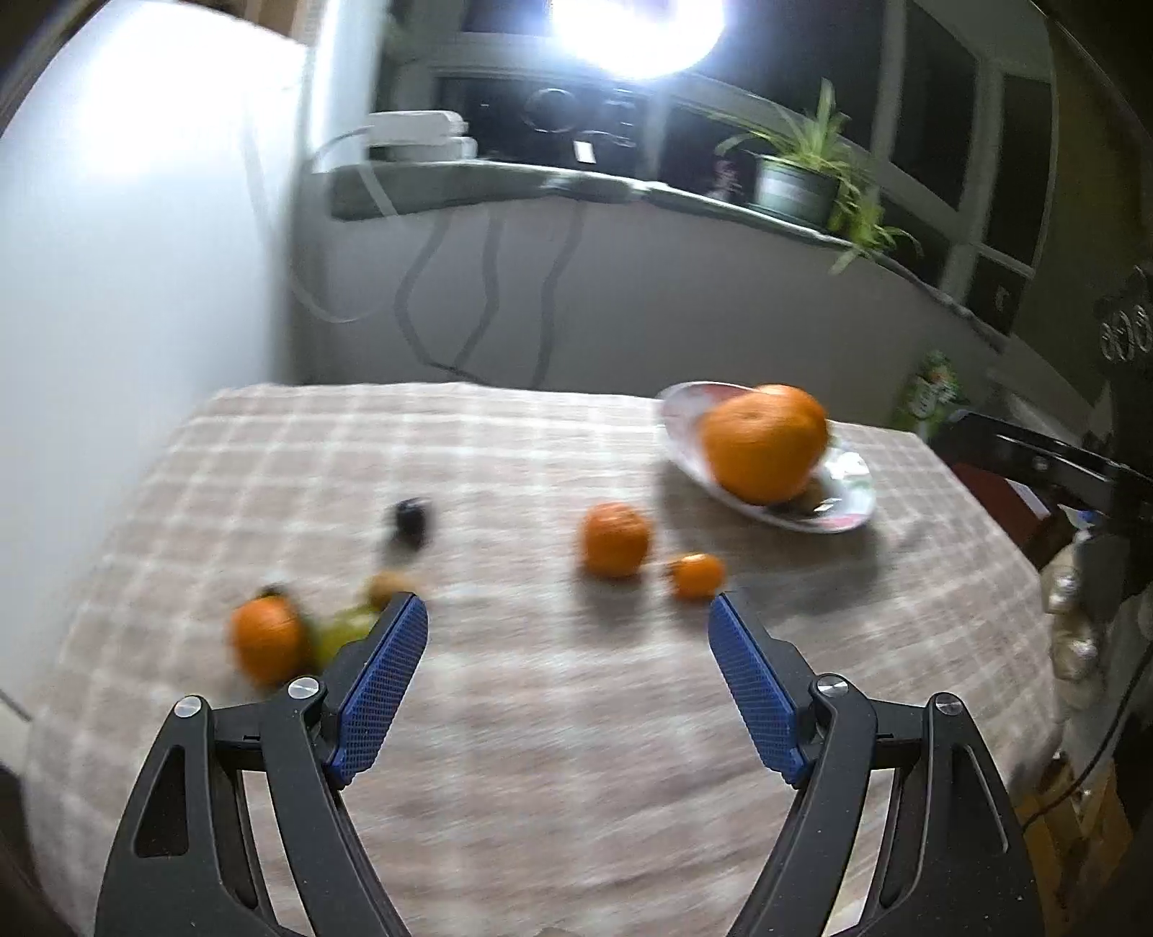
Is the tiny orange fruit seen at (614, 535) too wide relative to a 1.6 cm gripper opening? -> Yes
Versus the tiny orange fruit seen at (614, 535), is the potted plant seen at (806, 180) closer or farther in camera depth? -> farther
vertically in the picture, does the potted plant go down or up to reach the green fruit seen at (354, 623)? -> down
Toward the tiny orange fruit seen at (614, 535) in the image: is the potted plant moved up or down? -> down
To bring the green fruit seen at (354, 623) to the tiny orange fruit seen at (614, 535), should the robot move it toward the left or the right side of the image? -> right
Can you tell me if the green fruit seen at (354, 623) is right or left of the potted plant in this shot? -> left
